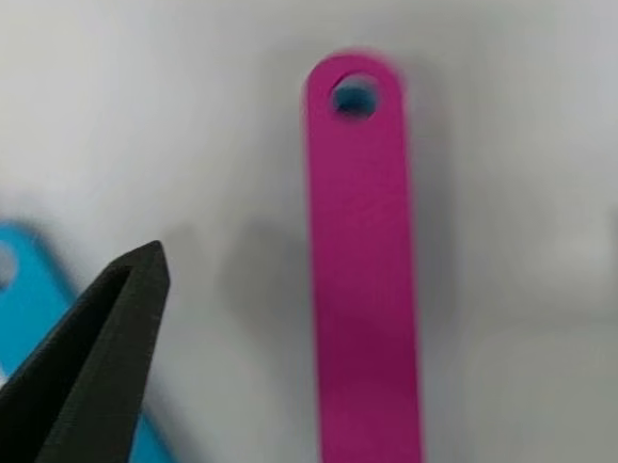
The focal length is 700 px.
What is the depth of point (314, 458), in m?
0.14
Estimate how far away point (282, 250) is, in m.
0.14
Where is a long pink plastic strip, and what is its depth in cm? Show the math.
Position in the image: (357, 145)
Opposite edges: (317, 358), (417, 353)
Size in pixels = sqrt((417 - 317)^2 + (358 - 353)^2) = 100 px
Actual size ≈ 1.9 cm
Distance = focal length * actual size / size in pixels = 700 * 1.9 / 100 = 13.3 cm
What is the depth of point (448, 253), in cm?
14.6
